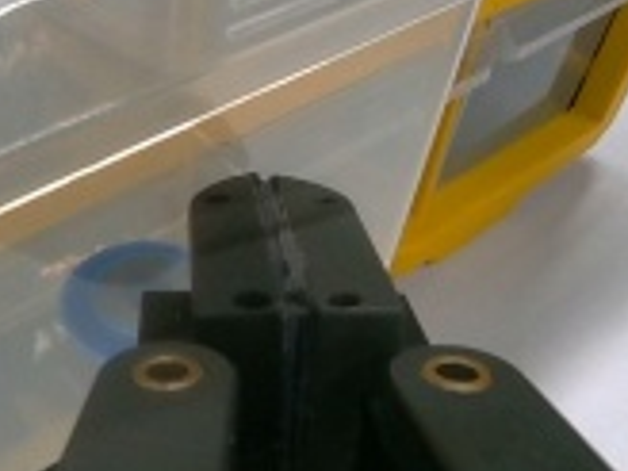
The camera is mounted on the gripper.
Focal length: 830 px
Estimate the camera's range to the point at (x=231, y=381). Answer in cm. The camera is 8 cm from the point at (x=231, y=381).
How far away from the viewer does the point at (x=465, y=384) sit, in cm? Around 8 cm.
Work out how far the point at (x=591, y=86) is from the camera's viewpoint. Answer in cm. The depth is 40 cm.
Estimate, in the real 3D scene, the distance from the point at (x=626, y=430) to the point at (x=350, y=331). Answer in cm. 24 cm
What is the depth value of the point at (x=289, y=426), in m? Close to 0.09 m.
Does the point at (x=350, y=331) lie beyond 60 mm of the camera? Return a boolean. True
